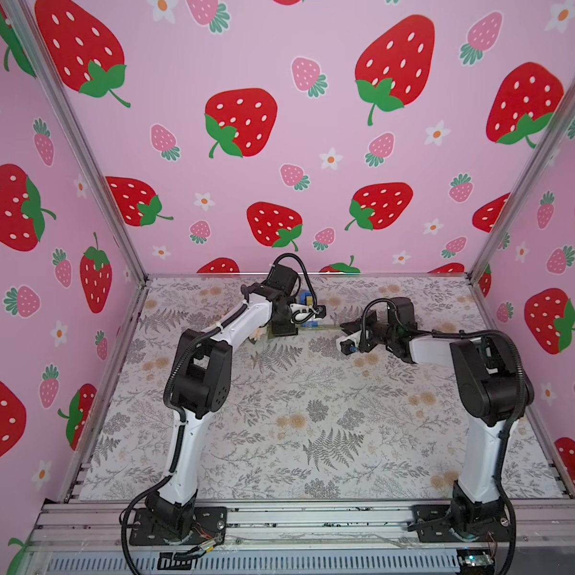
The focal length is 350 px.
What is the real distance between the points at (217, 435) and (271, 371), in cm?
22.3
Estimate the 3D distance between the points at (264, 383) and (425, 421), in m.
0.435
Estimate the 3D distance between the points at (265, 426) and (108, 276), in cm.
65.2
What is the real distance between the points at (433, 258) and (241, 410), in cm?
83.0
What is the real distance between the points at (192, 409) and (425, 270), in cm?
99.5
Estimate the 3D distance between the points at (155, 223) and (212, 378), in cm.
71.4
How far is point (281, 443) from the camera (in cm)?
86.6
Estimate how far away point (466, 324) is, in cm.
111.0
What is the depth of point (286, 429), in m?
0.889
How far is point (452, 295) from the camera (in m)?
1.181
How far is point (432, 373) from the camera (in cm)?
99.1
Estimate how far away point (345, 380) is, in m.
0.979
